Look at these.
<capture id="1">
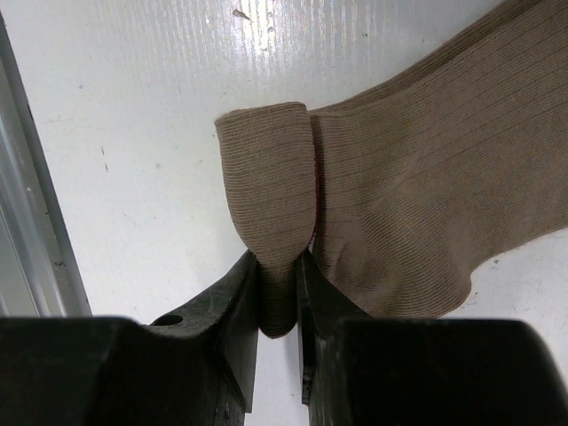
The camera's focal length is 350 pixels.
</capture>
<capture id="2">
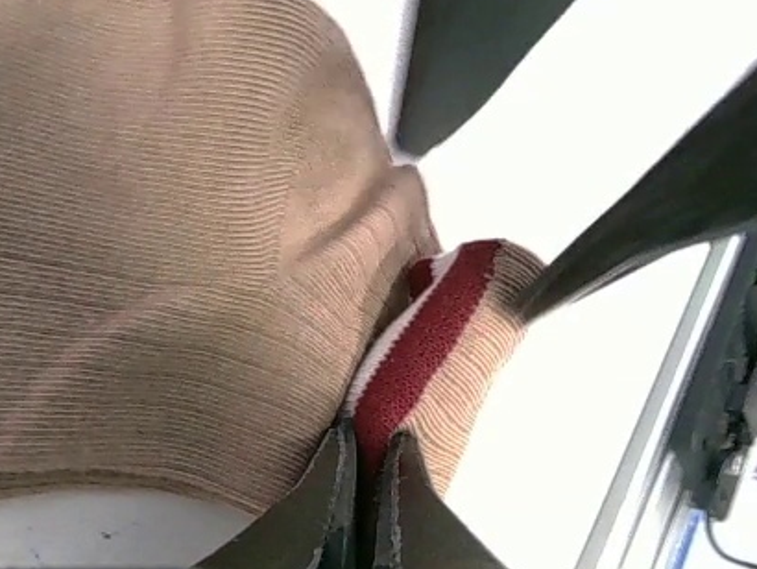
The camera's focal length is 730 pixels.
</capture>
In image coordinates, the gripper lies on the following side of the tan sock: right.
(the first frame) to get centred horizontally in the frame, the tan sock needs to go left.
